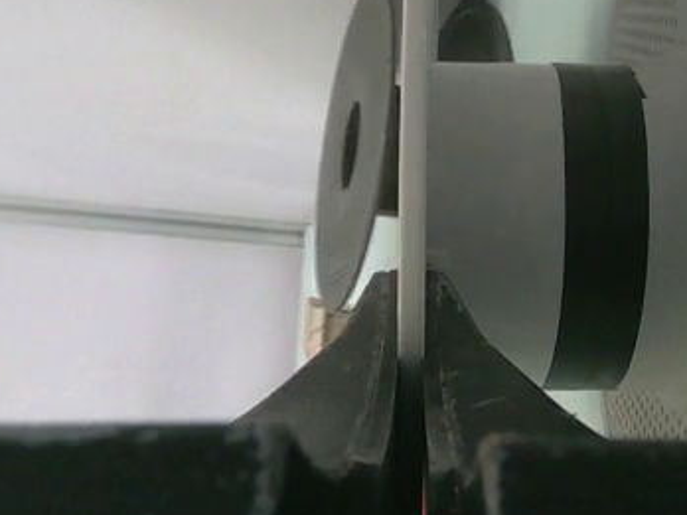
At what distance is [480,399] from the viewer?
0.084 metres

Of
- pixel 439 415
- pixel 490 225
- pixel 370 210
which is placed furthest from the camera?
pixel 370 210

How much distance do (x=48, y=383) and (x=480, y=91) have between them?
3.187 ft

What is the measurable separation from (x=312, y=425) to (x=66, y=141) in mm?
781

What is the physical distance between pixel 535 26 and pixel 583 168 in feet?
0.733

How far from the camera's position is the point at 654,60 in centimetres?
20.8

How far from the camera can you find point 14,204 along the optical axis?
1.044 metres

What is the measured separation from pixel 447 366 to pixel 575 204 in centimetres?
8.9

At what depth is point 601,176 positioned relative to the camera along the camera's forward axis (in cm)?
17.1

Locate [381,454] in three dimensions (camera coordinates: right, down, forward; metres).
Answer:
(0.003, 0.017, 0.067)

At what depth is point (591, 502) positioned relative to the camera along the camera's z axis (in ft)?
0.105

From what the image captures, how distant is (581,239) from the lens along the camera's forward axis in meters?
0.170

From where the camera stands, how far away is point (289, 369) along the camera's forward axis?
1.096 m

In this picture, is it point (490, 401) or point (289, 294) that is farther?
point (289, 294)

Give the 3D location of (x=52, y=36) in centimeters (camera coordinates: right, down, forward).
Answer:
(-20.9, -16.0, 56.5)

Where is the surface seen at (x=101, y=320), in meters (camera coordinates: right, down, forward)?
(-0.317, 0.082, 1.063)

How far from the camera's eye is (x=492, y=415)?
80 mm

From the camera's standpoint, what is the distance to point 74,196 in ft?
3.325

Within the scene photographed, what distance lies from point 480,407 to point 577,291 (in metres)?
0.098

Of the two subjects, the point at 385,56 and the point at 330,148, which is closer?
the point at 385,56

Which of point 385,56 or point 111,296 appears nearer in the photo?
point 385,56

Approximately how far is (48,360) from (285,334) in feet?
1.001

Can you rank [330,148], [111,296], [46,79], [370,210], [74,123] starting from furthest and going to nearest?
[111,296] > [74,123] > [46,79] > [330,148] > [370,210]
